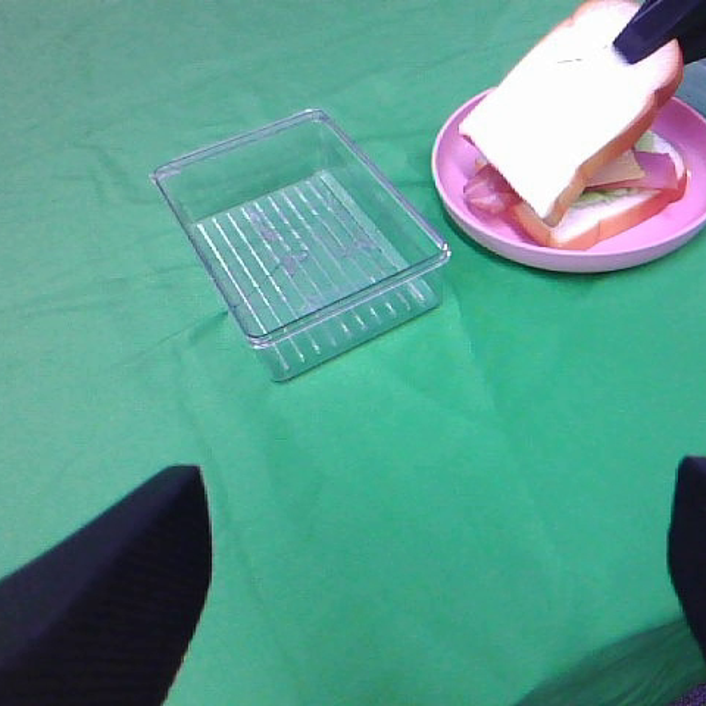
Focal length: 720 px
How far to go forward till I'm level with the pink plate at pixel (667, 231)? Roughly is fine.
39 cm.
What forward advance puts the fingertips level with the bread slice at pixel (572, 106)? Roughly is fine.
37 cm.
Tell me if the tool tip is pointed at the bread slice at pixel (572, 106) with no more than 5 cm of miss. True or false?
False.
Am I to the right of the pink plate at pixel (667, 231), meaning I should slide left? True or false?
False.
